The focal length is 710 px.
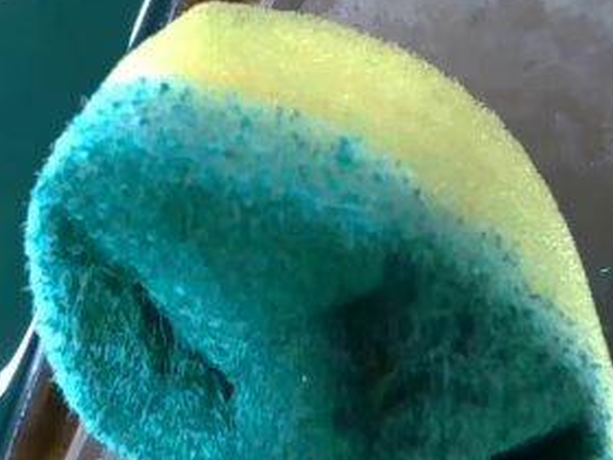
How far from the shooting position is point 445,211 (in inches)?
2.42

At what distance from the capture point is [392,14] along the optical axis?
0.22 meters

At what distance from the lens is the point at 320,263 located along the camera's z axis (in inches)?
2.43

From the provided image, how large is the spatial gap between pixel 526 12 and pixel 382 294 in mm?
188

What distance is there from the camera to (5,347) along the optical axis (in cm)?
23.7

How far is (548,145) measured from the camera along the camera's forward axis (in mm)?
238

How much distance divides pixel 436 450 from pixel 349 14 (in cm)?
17.6

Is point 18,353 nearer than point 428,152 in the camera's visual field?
No

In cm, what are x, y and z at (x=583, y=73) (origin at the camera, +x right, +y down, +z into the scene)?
(9.0, -5.1, 23.2)

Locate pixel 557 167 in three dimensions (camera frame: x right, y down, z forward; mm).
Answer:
(84, -21, 240)

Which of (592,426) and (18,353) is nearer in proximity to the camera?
(592,426)

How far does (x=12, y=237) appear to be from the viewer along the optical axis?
0.23 meters

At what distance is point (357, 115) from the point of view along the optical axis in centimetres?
6.3

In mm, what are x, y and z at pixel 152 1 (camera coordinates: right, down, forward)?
(-47, -69, 209)

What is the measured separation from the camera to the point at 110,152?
59 mm

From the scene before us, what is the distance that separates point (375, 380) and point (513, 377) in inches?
0.47

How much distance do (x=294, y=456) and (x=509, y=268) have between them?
0.083 ft

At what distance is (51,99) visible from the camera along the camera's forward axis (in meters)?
0.21

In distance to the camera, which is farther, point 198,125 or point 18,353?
point 18,353
